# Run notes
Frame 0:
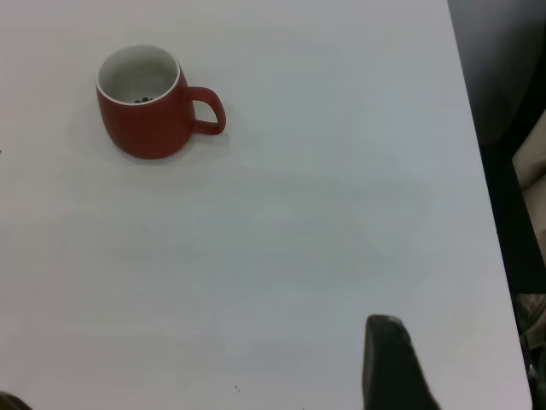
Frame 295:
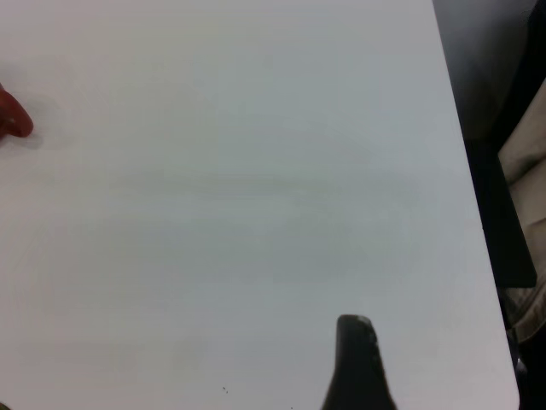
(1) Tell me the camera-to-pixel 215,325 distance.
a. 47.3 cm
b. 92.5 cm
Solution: a
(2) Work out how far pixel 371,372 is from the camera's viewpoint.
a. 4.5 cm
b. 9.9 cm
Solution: b
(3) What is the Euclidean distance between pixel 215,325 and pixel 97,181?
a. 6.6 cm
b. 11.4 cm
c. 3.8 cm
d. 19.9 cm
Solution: d
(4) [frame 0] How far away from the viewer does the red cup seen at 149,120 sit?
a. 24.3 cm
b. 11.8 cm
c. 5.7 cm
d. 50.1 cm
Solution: d
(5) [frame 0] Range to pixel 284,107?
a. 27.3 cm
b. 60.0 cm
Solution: b
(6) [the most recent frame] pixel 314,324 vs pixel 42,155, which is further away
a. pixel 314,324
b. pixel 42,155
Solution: b
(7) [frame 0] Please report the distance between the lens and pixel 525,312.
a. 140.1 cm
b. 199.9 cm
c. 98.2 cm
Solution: c
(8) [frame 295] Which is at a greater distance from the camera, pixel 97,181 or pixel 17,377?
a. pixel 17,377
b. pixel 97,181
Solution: b
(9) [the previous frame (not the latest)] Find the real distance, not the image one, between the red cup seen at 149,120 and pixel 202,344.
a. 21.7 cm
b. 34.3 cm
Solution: a
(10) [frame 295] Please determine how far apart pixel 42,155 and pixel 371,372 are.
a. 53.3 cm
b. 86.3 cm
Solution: a
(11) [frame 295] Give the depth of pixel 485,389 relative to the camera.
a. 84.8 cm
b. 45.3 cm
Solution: b
